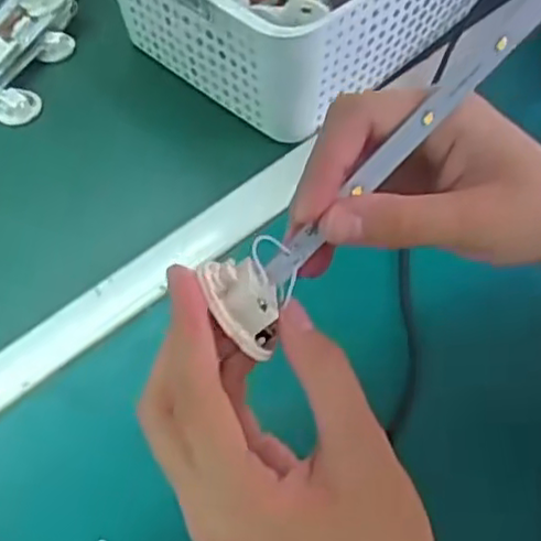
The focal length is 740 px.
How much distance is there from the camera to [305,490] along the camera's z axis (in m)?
0.23

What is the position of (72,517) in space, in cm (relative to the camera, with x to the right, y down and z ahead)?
(-11.3, 14.0, 41.9)

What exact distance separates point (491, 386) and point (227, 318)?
265 mm

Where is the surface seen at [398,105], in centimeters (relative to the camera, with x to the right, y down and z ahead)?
(4.2, -5.5, 24.9)

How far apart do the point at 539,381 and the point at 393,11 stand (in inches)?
10.76

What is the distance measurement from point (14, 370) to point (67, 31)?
35.0cm

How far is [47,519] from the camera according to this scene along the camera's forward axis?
1.374 feet

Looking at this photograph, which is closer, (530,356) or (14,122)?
(530,356)

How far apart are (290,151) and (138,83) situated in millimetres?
162

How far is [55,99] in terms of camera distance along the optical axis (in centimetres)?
62.9

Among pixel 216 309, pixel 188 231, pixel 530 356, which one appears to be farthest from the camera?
pixel 188 231

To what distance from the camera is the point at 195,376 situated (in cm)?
23.3

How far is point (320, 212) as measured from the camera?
9.59 inches

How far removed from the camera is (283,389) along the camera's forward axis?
0.892 feet

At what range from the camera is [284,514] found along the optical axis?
232mm

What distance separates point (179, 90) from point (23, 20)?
6.34 inches

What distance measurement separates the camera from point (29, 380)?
18.40 inches

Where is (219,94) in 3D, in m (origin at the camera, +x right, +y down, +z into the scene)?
(-0.041, -0.144, 0.599)

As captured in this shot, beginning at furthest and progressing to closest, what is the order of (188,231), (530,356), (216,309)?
(188,231) → (530,356) → (216,309)

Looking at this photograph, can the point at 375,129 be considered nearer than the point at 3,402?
Yes

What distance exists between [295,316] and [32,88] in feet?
1.55

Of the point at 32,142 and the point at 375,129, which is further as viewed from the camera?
the point at 32,142

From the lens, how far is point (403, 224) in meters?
0.25
